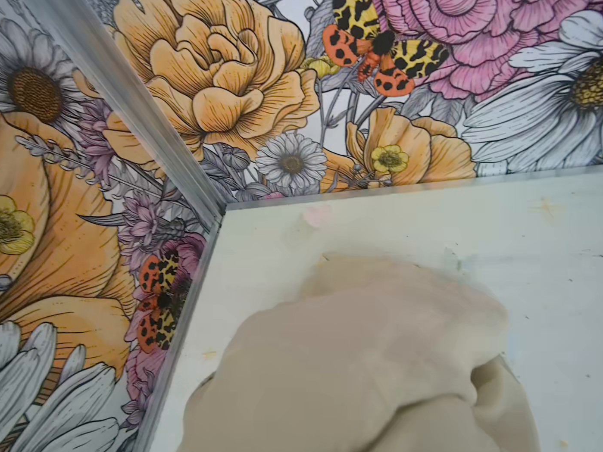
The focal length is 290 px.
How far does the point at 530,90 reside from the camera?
359mm

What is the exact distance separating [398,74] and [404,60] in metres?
0.02

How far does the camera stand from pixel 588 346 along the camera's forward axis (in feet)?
0.99

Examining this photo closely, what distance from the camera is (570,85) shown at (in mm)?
348

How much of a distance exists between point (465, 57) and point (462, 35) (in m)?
0.03

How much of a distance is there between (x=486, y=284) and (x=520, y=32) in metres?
0.28

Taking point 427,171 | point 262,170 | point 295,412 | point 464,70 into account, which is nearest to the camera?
point 295,412

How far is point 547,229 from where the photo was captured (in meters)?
0.38

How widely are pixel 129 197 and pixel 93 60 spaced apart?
0.566 feet

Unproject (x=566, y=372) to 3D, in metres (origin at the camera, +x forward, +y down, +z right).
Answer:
(0.296, 0.140, 0.273)

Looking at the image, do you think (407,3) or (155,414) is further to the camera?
(155,414)

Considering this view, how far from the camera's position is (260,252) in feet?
1.64

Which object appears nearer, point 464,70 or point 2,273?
point 2,273

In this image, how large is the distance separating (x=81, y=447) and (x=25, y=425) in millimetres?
78

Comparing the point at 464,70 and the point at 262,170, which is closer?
the point at 464,70

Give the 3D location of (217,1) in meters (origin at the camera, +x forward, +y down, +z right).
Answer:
(0.335, -0.247, -0.098)

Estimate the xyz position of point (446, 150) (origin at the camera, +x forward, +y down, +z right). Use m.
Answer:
(0.446, -0.112, 0.229)

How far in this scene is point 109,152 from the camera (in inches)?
16.19

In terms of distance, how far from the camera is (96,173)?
1.289 feet

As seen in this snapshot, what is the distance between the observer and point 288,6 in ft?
1.08

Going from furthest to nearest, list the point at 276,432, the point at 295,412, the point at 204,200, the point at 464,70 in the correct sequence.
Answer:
the point at 204,200 → the point at 464,70 → the point at 276,432 → the point at 295,412

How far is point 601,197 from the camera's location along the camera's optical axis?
38.1 cm

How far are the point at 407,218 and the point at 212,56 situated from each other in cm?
35.8
